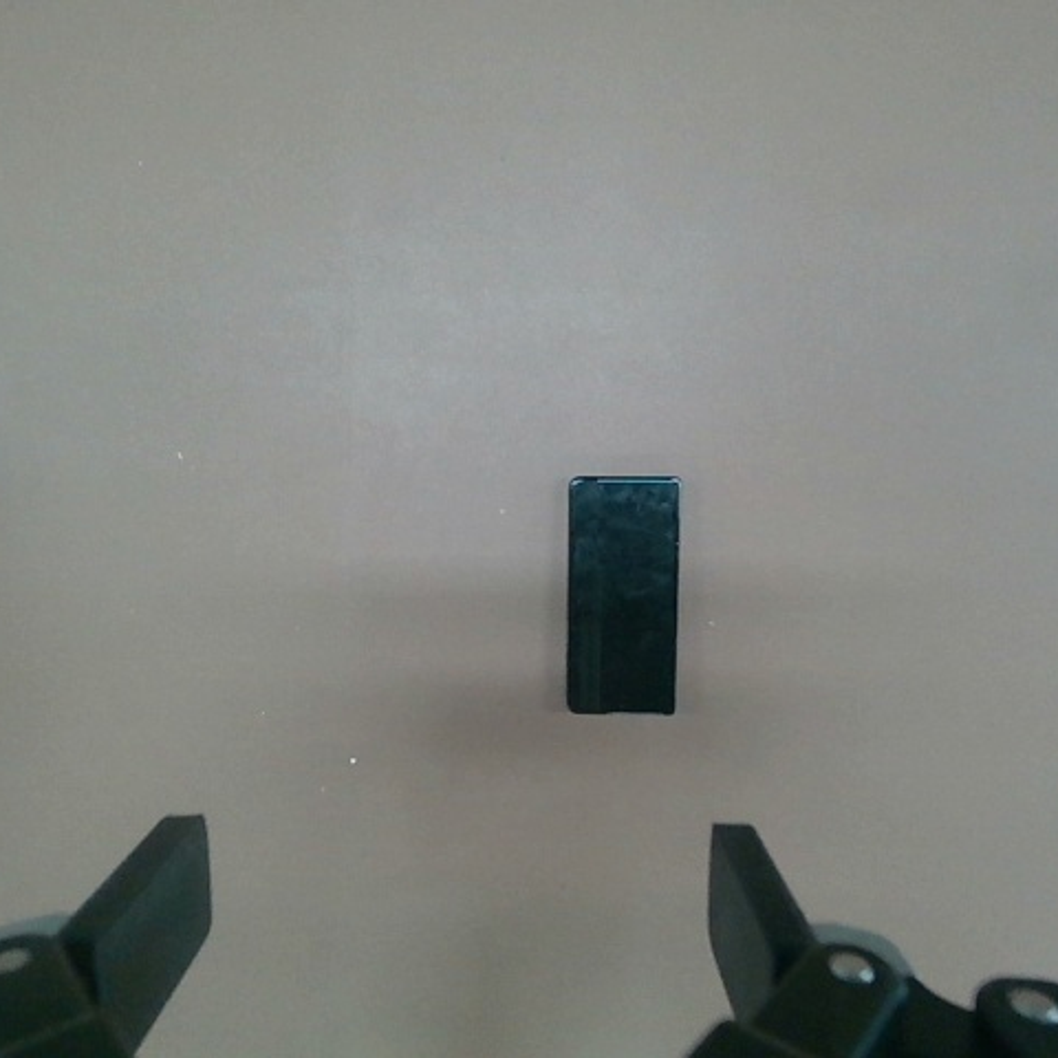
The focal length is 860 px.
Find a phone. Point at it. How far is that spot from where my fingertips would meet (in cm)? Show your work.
Where the fingertips would meet: at (467, 843), depth ~ 16.4 cm
Phone: at (624, 594), depth ~ 54.9 cm
Forward = object depth - fingertip depth = 54.9 - 16.4 = 38.5 cm
Right of the fingertips ~ 7.6 cm
Down from the fingertips ~ -2.0 cm
Straight-line distance = sqrt(forward**2 + right**2 + down**2) = sqrt(38.5**2 + 7.6**2 + (-2.0)**2) = 39.3 cm
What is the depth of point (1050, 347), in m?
0.540
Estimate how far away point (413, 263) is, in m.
0.541
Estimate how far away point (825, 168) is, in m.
0.530
